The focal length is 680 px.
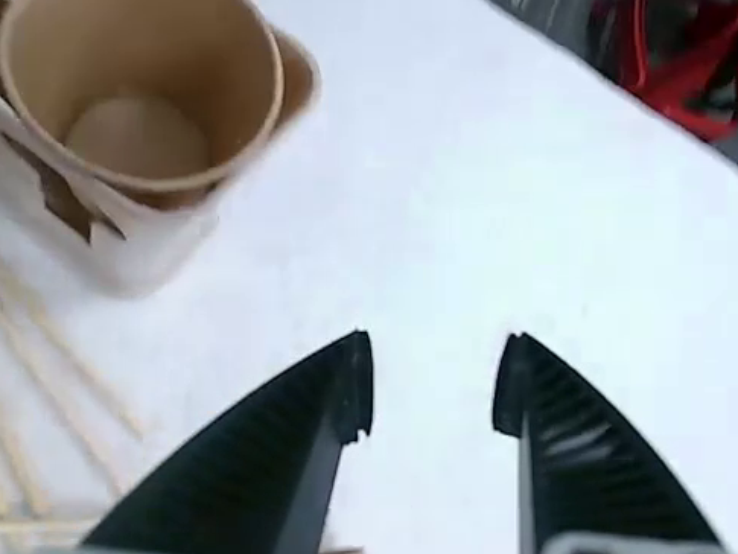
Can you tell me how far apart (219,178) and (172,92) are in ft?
0.268

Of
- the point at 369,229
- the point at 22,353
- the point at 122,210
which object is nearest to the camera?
the point at 122,210

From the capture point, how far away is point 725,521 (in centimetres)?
42.1

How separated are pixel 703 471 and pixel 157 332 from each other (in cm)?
33.8

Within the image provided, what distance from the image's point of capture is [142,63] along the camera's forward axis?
0.798ft

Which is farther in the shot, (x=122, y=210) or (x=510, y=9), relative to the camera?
(x=510, y=9)

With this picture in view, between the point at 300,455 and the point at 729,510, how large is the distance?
16.54 inches

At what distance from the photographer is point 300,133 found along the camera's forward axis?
0.377m

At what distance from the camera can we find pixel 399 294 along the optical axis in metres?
0.378

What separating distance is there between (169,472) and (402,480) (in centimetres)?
27.5

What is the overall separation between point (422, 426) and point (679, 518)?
11.30 inches

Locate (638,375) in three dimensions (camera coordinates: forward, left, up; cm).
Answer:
(42.2, -16.9, -6.2)

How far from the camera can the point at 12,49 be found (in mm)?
185

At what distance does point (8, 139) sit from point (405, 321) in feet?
0.711

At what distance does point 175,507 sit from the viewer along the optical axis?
0.297 ft

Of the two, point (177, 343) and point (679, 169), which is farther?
point (679, 169)

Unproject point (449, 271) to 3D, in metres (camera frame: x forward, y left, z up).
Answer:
(0.391, -0.046, 0.003)

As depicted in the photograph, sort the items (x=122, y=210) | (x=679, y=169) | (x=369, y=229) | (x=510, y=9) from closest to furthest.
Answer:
(x=122, y=210), (x=369, y=229), (x=679, y=169), (x=510, y=9)

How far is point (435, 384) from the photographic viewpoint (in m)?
0.375

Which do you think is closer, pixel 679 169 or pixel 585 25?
pixel 679 169

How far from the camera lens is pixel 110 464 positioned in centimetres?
31.5

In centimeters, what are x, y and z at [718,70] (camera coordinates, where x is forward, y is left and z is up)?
(112.3, -59.5, 35.1)

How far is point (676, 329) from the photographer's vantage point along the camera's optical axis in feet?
1.439
